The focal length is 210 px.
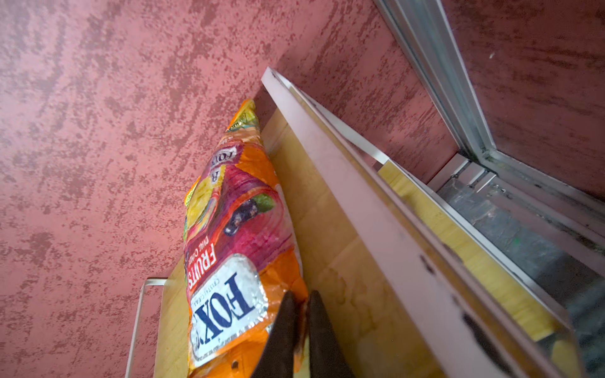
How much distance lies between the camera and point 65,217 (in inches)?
7.75

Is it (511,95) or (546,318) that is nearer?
(546,318)

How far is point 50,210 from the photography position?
190 mm

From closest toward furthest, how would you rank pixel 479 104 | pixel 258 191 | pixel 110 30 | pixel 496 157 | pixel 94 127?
pixel 258 191 → pixel 110 30 → pixel 94 127 → pixel 479 104 → pixel 496 157

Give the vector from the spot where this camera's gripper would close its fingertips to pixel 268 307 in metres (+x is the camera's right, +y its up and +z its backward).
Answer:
(-0.011, 0.004, 0.009)

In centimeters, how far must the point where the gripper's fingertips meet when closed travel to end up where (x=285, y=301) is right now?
1.3

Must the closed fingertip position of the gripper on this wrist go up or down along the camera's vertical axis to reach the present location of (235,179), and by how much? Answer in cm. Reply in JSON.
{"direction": "up", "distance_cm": 5.3}

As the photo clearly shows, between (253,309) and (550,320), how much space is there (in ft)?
0.711

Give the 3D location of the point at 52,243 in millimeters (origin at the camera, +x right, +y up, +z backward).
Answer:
(-239, -55, -205)

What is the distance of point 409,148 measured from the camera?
337 millimetres

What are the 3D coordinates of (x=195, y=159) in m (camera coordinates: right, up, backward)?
(-0.105, 0.023, -0.216)

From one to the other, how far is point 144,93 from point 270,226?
0.515 ft

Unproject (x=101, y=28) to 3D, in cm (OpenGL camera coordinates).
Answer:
(-13.4, 9.8, -14.4)

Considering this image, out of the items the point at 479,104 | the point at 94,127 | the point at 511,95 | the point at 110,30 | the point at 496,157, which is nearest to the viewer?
the point at 110,30

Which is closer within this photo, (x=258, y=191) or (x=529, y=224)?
(x=258, y=191)

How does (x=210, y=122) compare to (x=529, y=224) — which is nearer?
(x=210, y=122)

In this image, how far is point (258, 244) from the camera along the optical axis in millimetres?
98

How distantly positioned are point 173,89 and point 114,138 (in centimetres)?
6.3

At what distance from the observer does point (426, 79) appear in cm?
25.9

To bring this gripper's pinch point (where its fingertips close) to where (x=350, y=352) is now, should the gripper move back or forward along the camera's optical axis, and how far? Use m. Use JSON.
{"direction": "back", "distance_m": 0.017}

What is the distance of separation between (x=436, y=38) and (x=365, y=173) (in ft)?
0.727

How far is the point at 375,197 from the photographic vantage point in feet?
0.219

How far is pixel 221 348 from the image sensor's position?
92 millimetres

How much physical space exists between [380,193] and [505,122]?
0.336 metres

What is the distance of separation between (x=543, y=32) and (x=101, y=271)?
0.456 meters

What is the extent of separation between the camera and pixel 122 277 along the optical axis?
0.259 meters

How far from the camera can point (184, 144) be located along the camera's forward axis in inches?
8.03
